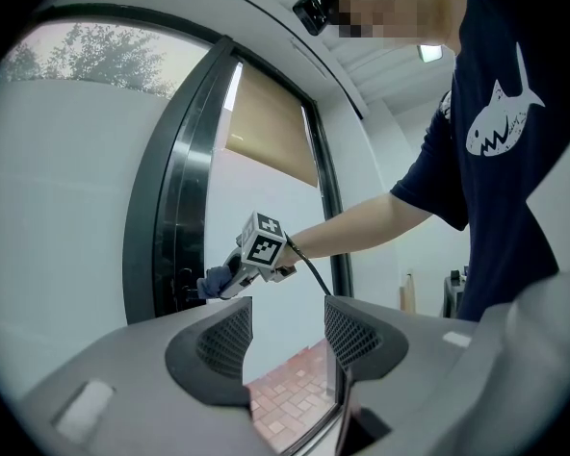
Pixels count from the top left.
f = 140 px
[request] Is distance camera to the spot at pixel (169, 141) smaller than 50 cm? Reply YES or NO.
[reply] YES.
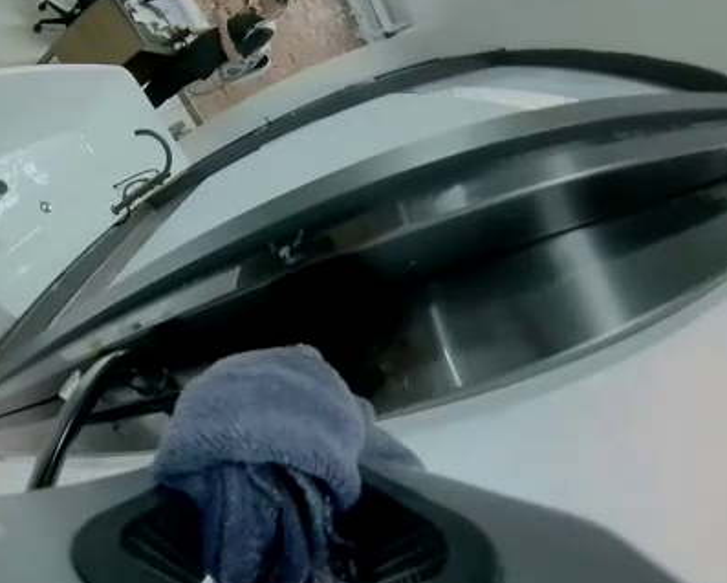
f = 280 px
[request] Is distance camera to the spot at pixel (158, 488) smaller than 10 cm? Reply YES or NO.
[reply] YES.
